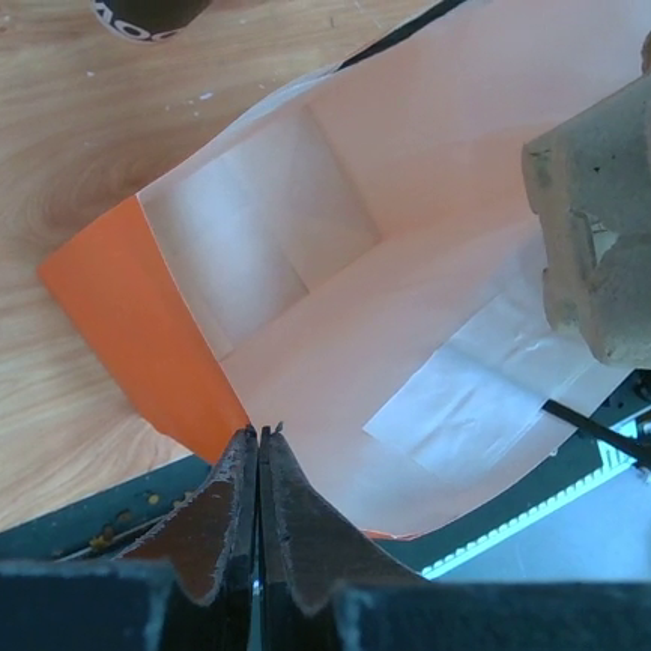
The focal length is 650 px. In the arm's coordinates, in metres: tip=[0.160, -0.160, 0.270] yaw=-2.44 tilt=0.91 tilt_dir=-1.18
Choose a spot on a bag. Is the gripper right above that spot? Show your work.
Bag: pixel (298, 289)
Spot straight below the gripper: (97, 376)
Offset right in the image ≈ 0.132 m
Offset up in the image ≈ 0.059 m
Image right, in the arm's axes = (cos(yaw), sin(yaw)) = (cos(-2.44), sin(-2.44)) = (-0.764, -0.645)
Image up, in the arm's axes = (-sin(yaw), cos(yaw)) = (0.645, -0.764)
Move = offset right × image right + offset up × image up = 0.132 × (-0.764, -0.645) + 0.059 × (0.645, -0.764) = (-0.063, -0.130) m
Goal = tip + move = (0.160, -0.160) + (-0.063, -0.130) = (0.097, -0.290) m
Length of the move = √((-0.063)² + (-0.130)²) = 0.144 m
Lined up (within 0.02 m)? 0.144 ≥ 0.02, so no
